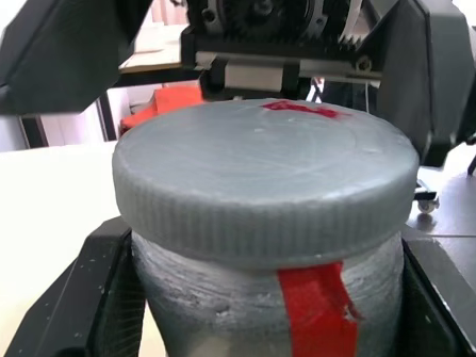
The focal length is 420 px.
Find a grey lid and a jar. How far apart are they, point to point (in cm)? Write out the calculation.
Grey lid: pixel (235, 182), depth ~ 5.9 cm
Jar: pixel (264, 207), depth ~ 5.4 cm
Offset in the image plane ~ 0.5 cm
Depth offset = 5.9 - 5.4 = 0.5 cm
Straight-line distance = sqrt(offset in the image plane**2 + depth offset**2) = sqrt(0.5**2 + 0.5**2) = 0.7 cm
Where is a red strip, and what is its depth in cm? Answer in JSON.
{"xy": [321, 310], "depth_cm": 6.1}
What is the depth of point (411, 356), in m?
0.070
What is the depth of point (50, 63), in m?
0.087
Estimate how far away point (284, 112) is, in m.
0.083
